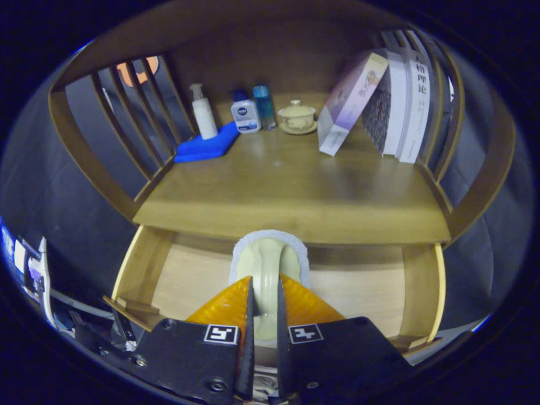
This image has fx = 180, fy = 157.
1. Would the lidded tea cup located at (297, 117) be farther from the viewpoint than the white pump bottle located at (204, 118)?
No.
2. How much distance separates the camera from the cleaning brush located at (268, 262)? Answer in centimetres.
Approx. 14.2 cm.
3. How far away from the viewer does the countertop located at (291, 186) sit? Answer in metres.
Approx. 0.271 m.
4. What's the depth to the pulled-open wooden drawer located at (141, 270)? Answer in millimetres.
Approx. 260 mm.
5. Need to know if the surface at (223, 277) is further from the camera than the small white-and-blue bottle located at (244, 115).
No.
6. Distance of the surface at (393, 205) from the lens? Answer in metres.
Approx. 0.212 m.
